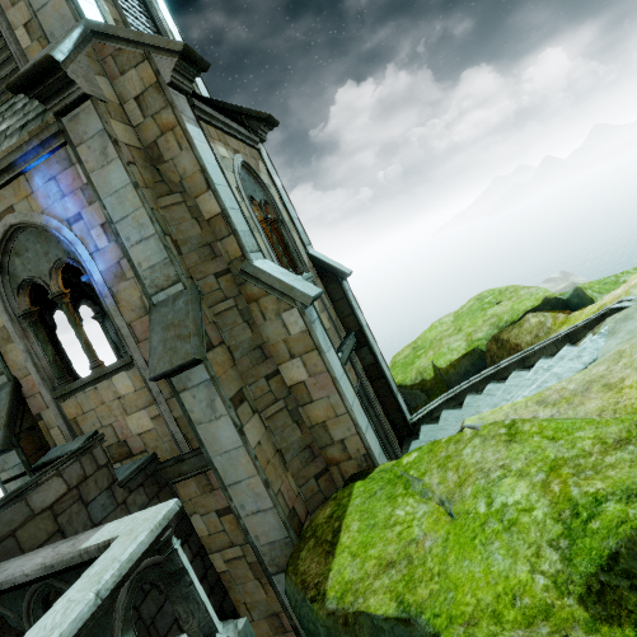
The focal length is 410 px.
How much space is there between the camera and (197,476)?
7.51m

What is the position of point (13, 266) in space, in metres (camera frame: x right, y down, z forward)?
(-5.58, -0.98, 7.59)

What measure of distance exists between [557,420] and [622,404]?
0.69m

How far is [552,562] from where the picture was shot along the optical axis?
3.65 metres

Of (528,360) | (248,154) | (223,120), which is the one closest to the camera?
(223,120)

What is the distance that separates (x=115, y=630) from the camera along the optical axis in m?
3.05

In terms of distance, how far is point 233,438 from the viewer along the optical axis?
21.6ft

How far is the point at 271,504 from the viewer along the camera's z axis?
6.68 m

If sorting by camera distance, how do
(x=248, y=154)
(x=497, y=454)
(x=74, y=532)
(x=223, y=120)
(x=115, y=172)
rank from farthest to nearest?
(x=248, y=154)
(x=223, y=120)
(x=115, y=172)
(x=74, y=532)
(x=497, y=454)

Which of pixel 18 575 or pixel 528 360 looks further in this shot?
pixel 528 360

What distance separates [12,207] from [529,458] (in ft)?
29.2

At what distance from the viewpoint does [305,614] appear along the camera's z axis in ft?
18.6

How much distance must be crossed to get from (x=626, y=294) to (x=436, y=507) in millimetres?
5950

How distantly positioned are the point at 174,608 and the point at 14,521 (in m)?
2.90

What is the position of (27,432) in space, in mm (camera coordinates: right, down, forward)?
(-5353, 2074, 7837)

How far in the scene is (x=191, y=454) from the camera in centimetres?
723

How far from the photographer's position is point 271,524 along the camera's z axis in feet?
22.2

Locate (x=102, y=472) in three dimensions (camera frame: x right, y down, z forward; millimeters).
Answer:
(-3300, 2327, 6515)

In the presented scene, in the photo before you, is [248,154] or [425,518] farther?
[248,154]

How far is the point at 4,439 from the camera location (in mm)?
7379

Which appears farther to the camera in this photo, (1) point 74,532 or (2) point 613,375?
(1) point 74,532

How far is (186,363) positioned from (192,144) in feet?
12.4

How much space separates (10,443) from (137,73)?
6.84 m
